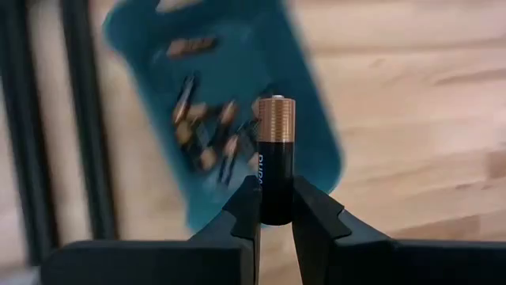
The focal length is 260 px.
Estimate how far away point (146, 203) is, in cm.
27.0
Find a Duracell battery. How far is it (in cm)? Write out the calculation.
Pixel: (277, 107)
Edge pixels: (274, 225), (277, 95)
Size in pixels = sqrt((277 - 274)^2 + (225 - 95)^2) = 130 px
True size ≈ 4.8 cm
Distance from the camera = focal length * true size / size in pixels = 260 * 4.8 / 130 = 9.6 cm
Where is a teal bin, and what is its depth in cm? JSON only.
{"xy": [255, 60], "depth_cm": 28.2}
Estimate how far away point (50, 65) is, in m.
0.239
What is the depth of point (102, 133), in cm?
25.5
